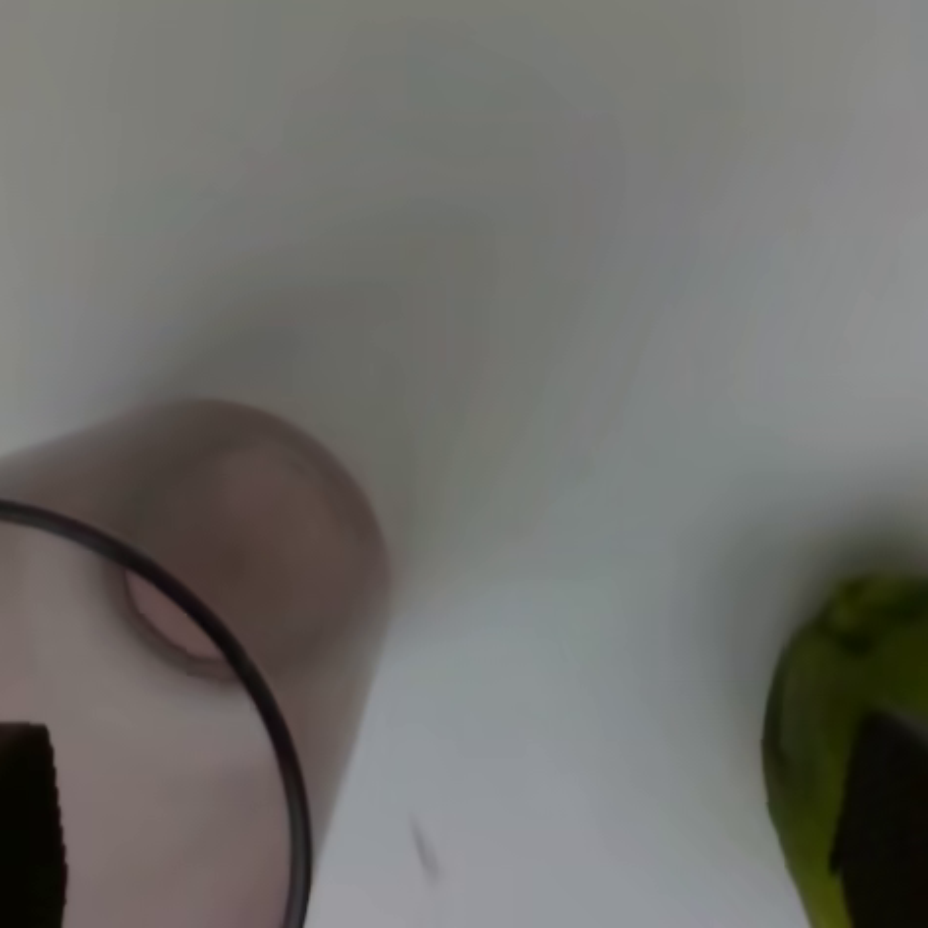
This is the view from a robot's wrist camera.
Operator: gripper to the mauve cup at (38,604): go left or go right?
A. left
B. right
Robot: A
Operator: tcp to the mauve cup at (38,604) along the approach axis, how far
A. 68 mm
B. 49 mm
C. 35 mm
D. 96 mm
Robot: D
